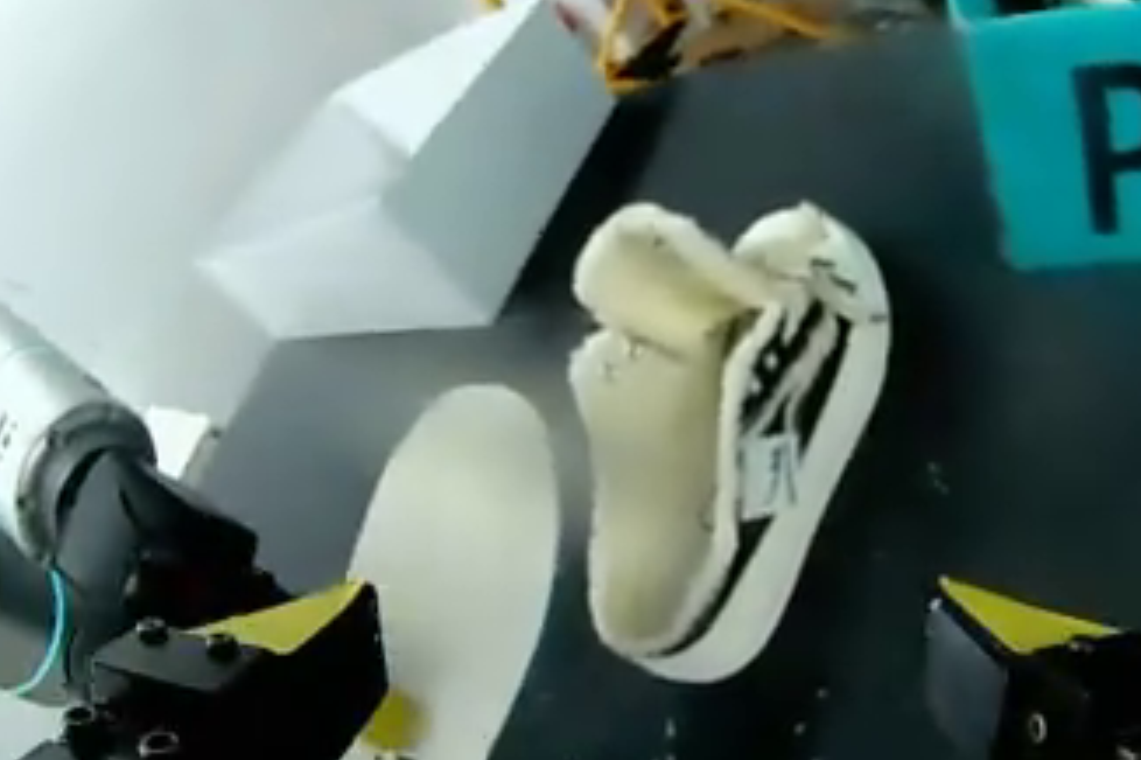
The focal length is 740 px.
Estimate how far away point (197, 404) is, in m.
1.48
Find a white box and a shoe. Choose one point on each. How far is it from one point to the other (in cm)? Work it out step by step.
White box: at (400, 215), depth ~ 51.3 cm
Shoe: at (729, 372), depth ~ 29.3 cm
Gap in the image plane ~ 24.0 cm
Depth gap = 51.3 - 29.3 = 22.0 cm
Straight-line distance = sqrt(gap in the image plane**2 + depth gap**2) = sqrt(24.0**2 + 22.0**2) = 32.6 cm
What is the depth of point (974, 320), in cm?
36.9
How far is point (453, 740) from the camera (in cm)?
22.9
